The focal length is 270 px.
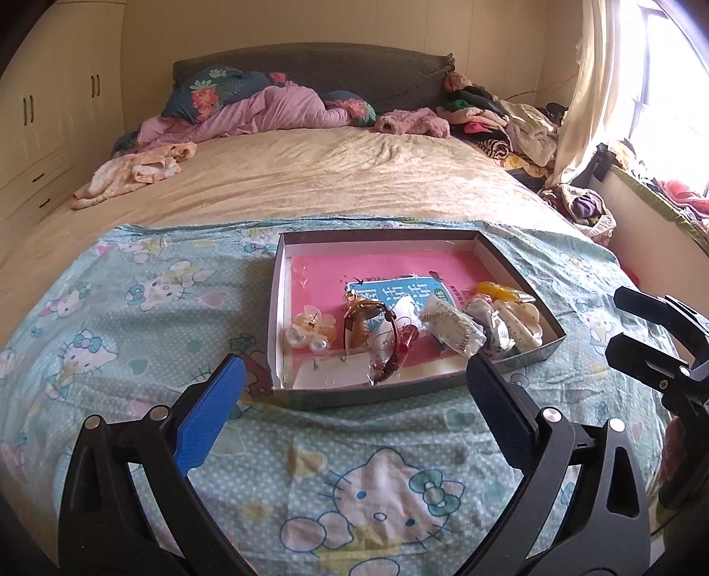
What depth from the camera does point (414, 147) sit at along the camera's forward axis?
3.340 ft

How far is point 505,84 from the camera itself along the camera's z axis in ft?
5.379

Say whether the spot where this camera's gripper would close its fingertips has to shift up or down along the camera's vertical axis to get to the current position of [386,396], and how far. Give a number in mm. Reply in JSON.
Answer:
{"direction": "down", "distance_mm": 56}

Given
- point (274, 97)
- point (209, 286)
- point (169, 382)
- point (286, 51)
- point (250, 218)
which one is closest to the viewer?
point (169, 382)

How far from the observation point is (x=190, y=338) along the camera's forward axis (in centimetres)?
25.0

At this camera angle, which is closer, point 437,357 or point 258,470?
point 258,470

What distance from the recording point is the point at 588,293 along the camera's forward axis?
1.129ft

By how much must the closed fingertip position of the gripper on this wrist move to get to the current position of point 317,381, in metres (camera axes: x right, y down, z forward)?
(-0.029, 0.044, 0.077)

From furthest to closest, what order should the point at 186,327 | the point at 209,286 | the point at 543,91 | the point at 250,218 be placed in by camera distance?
the point at 543,91, the point at 250,218, the point at 209,286, the point at 186,327

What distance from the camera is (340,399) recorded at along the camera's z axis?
0.195 meters

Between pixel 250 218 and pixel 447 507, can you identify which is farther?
pixel 250 218

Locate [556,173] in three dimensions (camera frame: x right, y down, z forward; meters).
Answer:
(1.302, -0.701, 1.293)

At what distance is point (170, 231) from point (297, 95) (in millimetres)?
1165

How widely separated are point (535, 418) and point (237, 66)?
2264mm

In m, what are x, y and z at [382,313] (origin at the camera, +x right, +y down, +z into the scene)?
(0.027, 0.030, 0.260)

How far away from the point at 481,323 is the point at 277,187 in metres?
0.506

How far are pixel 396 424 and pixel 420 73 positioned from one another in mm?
2149

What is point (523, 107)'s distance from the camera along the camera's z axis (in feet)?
4.558

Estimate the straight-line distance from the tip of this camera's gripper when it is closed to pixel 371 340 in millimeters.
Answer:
108

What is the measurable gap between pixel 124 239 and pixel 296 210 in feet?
1.145

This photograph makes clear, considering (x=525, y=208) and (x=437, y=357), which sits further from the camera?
(x=525, y=208)

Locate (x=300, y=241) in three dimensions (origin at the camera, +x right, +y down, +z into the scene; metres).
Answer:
(-0.072, -0.055, 0.360)

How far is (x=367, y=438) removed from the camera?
18.7 cm

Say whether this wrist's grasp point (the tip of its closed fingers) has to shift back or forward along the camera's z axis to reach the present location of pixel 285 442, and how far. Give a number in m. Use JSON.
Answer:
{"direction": "forward", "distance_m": 0.049}

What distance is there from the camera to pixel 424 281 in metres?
0.343

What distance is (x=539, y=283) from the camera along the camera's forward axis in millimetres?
363

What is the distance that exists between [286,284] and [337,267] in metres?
0.071
